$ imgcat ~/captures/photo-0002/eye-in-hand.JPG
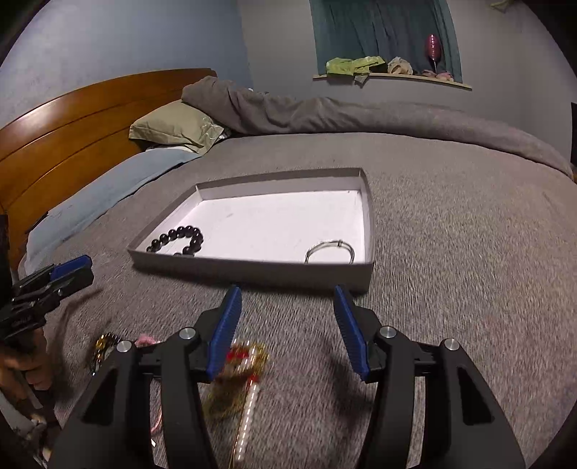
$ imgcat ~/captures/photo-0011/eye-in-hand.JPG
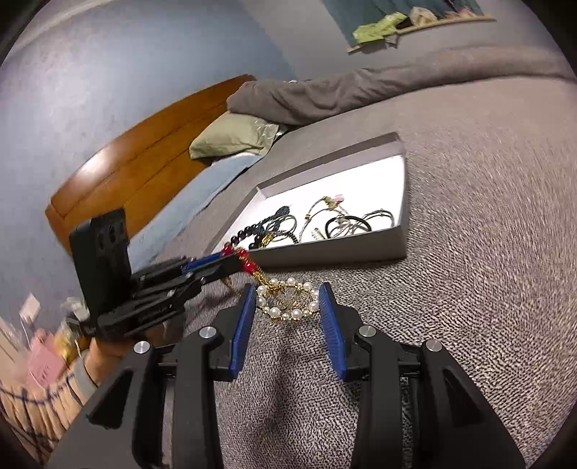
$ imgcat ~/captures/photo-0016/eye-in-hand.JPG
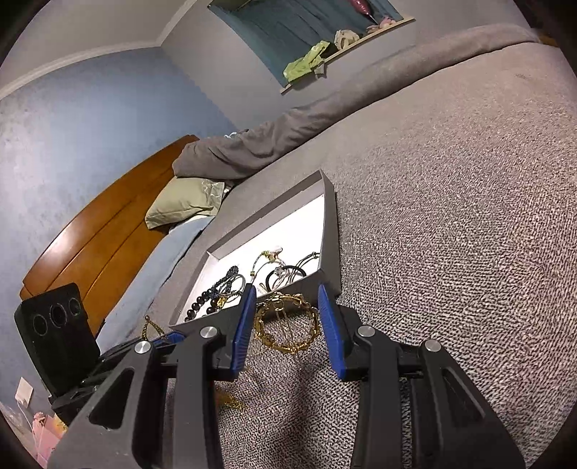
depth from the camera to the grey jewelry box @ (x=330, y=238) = 0.202 m
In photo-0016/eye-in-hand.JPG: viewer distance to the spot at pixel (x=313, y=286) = 0.172 m
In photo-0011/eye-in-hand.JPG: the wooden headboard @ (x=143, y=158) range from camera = 0.937 m
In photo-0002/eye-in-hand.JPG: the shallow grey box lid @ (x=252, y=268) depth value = 0.182 m
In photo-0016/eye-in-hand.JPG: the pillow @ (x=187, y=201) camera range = 1.002 m
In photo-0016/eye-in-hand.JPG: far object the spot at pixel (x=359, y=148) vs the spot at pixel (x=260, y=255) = the spot at pixel (x=359, y=148)
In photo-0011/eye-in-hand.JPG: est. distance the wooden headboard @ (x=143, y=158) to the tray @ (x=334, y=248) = 1.172 m
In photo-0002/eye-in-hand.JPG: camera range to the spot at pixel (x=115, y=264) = 0.263 m
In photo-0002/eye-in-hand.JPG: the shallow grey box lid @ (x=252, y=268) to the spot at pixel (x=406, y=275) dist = 0.135 m
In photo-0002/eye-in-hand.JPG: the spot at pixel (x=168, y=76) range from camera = 0.992 m
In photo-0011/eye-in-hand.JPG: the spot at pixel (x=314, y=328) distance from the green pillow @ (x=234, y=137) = 1.021 m
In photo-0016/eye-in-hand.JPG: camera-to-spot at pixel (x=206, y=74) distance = 1.902 m
